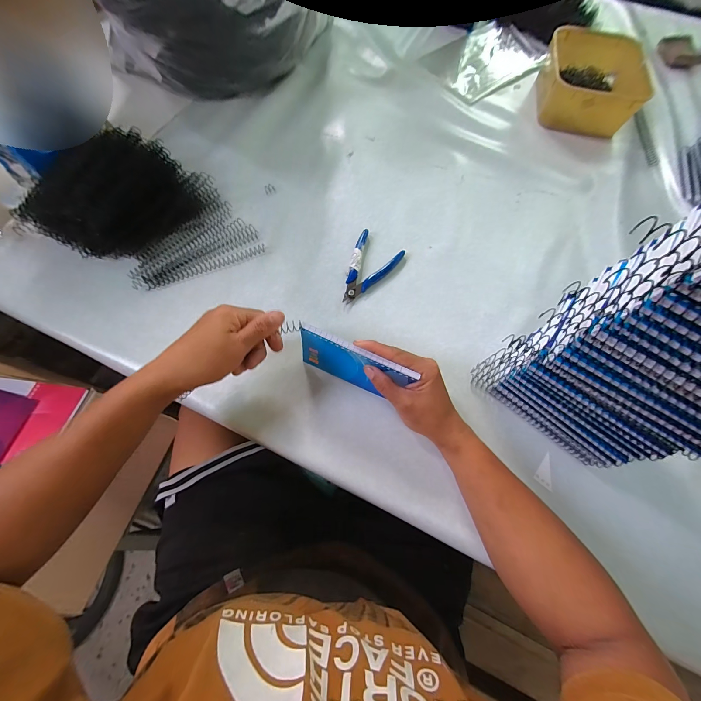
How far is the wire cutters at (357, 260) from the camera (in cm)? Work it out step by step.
Edge pixels: (343, 301), (404, 250)
Physical size ≈ 11.3 cm
Apparent size = √((404 − 343)² + (301 − 250)²) = 80 px
Focal length ≈ 290 px
Depth = focal length × physical size ÷ apparent size = 290 × 11.3 ÷ 80 = 41.0 cm
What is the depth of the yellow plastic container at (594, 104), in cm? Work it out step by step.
Edge pixels: (535, 82), (652, 82)
Physical size ≈ 21.7 cm
Apparent size = 652 − 535 = 117 px
Depth = focal length × physical size ÷ apparent size = 290 × 21.7 ÷ 117 = 53.8 cm
